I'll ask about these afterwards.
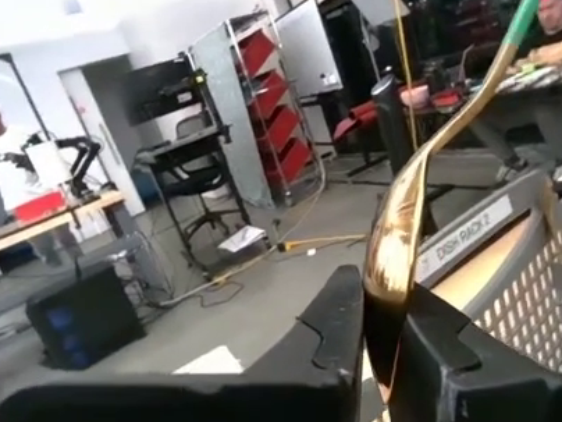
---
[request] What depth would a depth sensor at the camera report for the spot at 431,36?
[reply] ~13 ft
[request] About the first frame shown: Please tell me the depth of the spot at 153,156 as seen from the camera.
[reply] ~11 ft
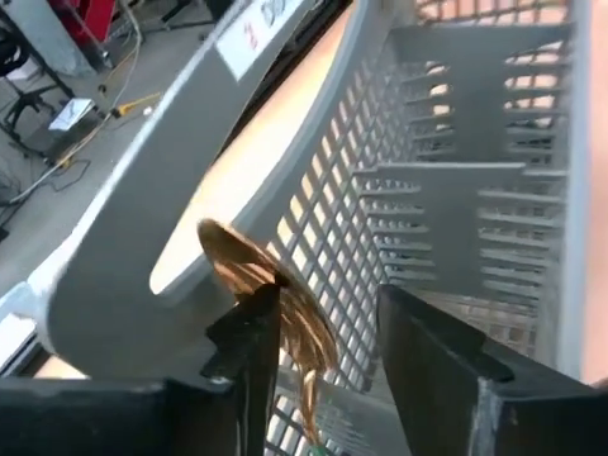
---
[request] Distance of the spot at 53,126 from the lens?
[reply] ~10 ft
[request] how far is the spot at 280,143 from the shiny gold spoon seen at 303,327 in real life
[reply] ~1 ft
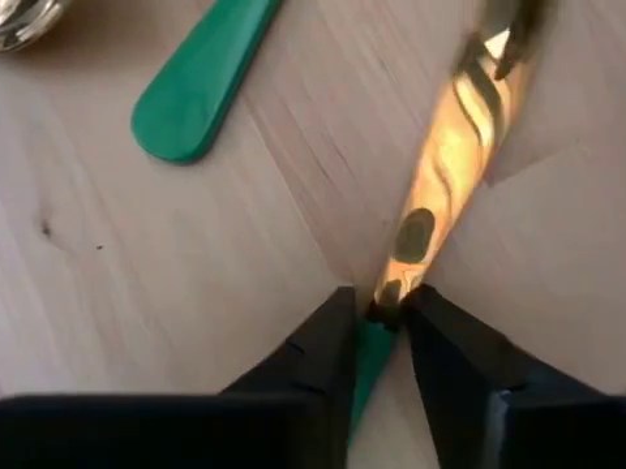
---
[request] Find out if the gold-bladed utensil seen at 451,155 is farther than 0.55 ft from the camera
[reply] No
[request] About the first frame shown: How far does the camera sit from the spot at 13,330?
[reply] ~10 ft
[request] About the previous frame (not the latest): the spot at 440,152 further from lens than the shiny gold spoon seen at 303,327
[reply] Yes
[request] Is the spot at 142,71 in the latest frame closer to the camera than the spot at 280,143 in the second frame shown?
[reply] Yes
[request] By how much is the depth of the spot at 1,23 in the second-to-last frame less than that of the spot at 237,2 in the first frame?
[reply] 5 ft
